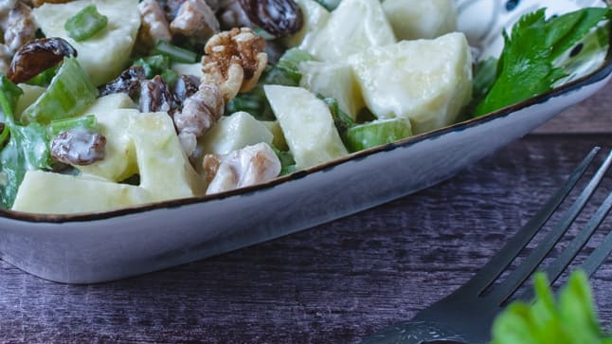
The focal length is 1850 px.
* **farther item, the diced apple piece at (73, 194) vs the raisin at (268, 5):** raisin
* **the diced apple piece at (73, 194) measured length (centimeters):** 2.8
